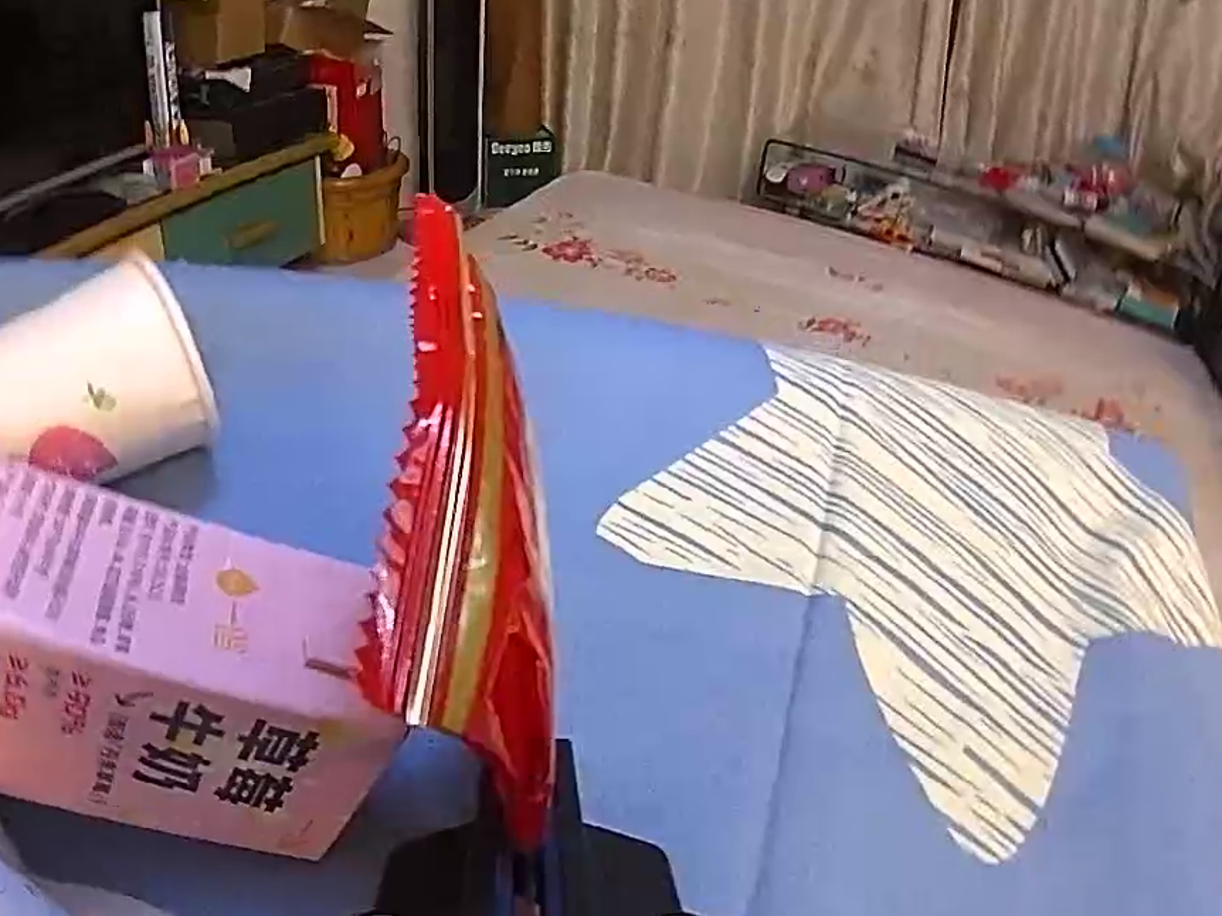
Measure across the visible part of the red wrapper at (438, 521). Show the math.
Physical size ≈ 1.7 cm
Edges: (383, 521), (540, 521)
Size in the image = 540 - 383 = 157 px
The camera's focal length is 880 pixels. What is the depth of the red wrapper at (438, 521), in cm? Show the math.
Depth = focal length · physical size / size in the image = 880 · 1.7 / 157 = 9.5 cm
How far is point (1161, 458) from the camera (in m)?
0.249
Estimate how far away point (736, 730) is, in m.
0.193
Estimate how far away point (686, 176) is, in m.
2.453
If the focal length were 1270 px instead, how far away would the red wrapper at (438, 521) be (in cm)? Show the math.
Depth = focal length · physical size / size in the image = 1270 · 1.7 / 157 = 13.8 cm
